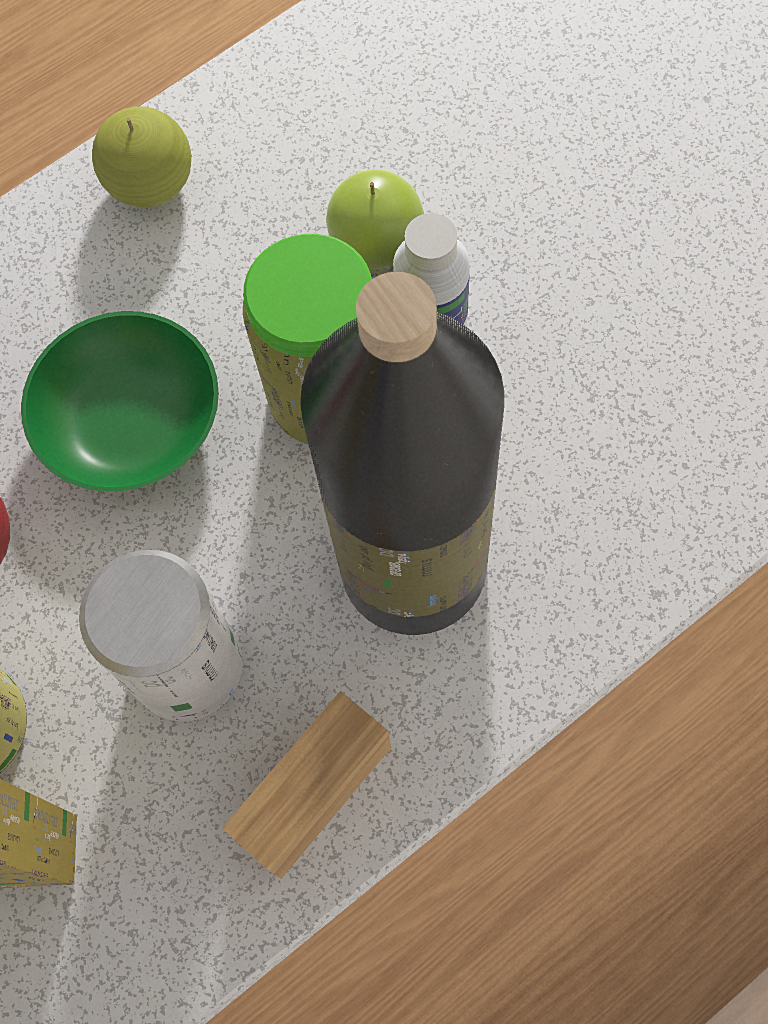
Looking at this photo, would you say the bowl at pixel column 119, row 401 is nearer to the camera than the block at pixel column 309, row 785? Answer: nope
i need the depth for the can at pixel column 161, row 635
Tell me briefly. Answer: Maybe 25.1 inches.
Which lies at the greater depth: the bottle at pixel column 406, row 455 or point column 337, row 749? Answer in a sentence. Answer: Point column 337, row 749 is more distant.
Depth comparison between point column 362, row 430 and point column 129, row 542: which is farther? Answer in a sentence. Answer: Point column 129, row 542, it's more distant.
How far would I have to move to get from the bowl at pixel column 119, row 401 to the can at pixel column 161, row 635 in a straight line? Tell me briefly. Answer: Somewhere around 8.9 inches.
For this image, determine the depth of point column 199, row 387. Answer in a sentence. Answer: It's roughly 31.6 inches from the lens.
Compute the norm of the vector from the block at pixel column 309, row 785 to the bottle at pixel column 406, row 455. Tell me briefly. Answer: 9.1 inches
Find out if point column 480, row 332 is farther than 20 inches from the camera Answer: yep
